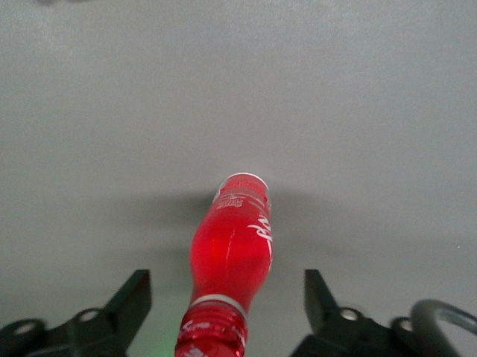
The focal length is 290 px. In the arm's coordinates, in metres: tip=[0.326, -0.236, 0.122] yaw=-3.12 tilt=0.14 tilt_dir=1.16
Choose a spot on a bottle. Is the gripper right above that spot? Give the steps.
Bottle: at (232, 248)
Where the gripper would land: (240, 197)
Gap right in the image ≈ 0.005 m (measured parallel to the ground, though from here the point appears left of the landing spot)
Gap up in the image ≈ 0.022 m (measured parallel to the ground, though from here the point appears below the landing spot)
Image right, in the arm's axes = (cos(yaw), sin(yaw)) = (cos(-3.12), sin(-3.12)) = (-1.000, -0.022)
Image up, in the arm's axes = (-sin(yaw), cos(yaw)) = (0.022, -1.000)
Move = gap right × image right + gap up × image up = 0.005 × (-1.000, -0.022) + 0.022 × (0.022, -1.000) = (-0.005, -0.022) m
Goal = tip + move = (0.326, -0.236) + (-0.005, -0.022) = (0.321, -0.258) m
Distance to move = √((-0.005)² + (-0.022)²) = 0.023 m
Lined up (within 0.02 m)? 0.023 ≥ 0.02, so no
